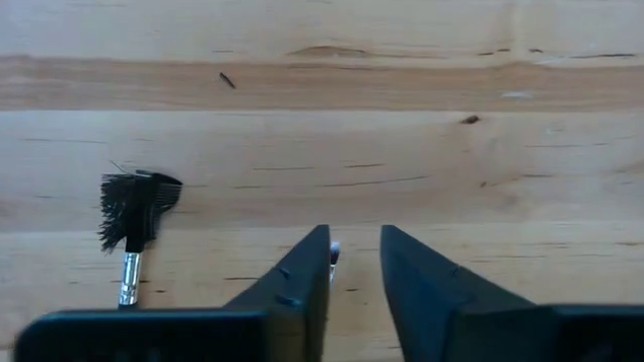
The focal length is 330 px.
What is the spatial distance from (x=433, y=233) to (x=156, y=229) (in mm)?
107

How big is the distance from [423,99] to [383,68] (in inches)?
0.75

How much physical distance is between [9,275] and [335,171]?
0.127 m

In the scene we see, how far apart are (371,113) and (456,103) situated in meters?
0.033

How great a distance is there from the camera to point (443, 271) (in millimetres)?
72

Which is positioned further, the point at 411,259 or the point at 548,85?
the point at 548,85

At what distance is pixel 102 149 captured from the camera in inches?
4.71

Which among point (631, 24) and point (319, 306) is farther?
point (631, 24)

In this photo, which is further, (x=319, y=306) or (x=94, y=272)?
(x=94, y=272)

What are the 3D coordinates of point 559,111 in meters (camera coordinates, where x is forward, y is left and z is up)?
(0.127, -0.094, 0.028)

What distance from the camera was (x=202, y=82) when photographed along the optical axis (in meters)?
0.118

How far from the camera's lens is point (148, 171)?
0.121 m

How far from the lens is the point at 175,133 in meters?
0.120

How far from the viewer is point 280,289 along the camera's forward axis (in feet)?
0.211

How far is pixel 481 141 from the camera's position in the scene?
0.417 ft

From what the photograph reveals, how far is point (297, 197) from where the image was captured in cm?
12.6

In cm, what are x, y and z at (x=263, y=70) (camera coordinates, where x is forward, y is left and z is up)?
(11.9, 2.1, 4.0)

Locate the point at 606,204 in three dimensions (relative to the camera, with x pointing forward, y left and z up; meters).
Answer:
(0.134, -0.119, -0.010)

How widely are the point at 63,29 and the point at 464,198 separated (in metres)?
0.157

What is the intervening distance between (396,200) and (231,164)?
0.064 metres

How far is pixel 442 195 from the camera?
0.129 meters
